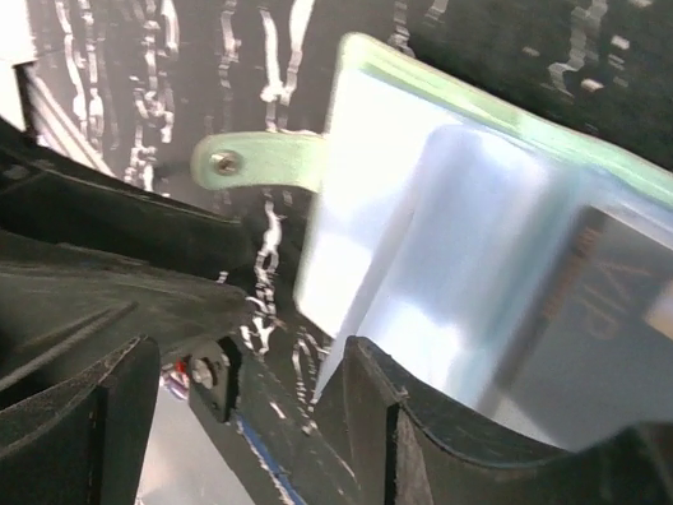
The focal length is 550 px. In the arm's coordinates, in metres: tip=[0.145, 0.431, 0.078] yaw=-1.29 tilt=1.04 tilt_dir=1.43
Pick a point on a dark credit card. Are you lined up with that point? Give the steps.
Dark credit card: at (655, 344)
Where the gripper would land if it went straight down: (380, 295)
Error right in the picture ≈ 0.071 m
Error up in the picture ≈ 0.020 m (measured in the arm's xy plane; from this camera angle, the point appears below the landing spot)
Picture right, in the arm's axes = (cos(yaw), sin(yaw)) = (cos(-1.29), sin(-1.29)) = (0.277, -0.961)
Picture up, in the arm's axes = (-sin(yaw), cos(yaw)) = (0.961, 0.277)
Move = error right × picture right + error up × picture up = 0.071 × (0.277, -0.961) + 0.020 × (0.961, 0.277) = (0.039, -0.063) m
Target = tip + move = (0.145, 0.431) + (0.039, -0.063) = (0.184, 0.368) m
Length of the move = √(0.039² + (-0.063)²) = 0.074 m
Lined up (within 0.02 m)? 0.074 ≥ 0.02, so no
